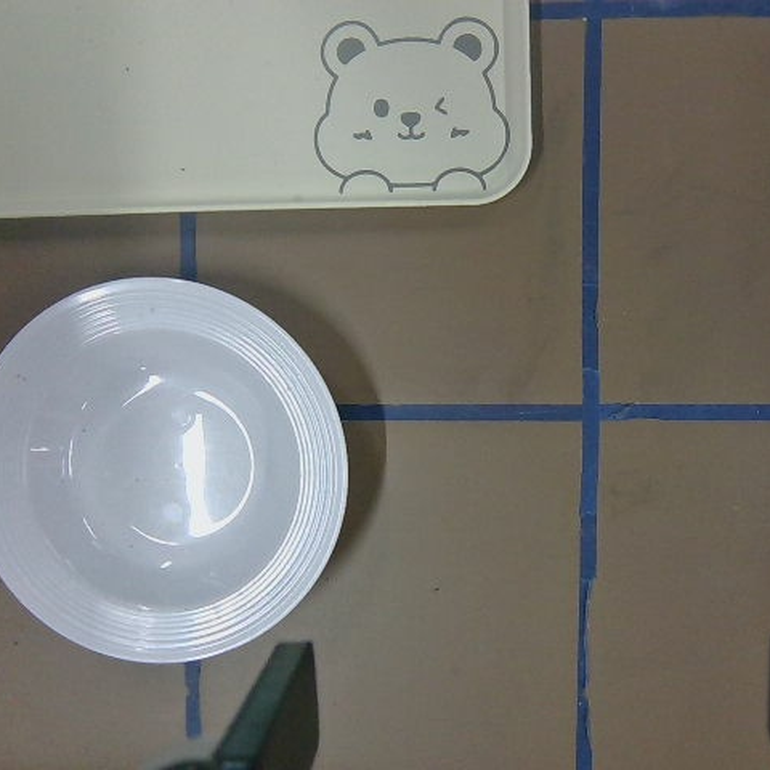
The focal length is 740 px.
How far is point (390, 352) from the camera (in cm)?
44.9
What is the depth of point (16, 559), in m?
0.430
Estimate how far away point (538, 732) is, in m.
0.460
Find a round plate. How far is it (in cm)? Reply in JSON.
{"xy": [156, 464], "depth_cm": 44.8}
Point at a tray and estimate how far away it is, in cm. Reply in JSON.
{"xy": [161, 143], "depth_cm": 44.2}
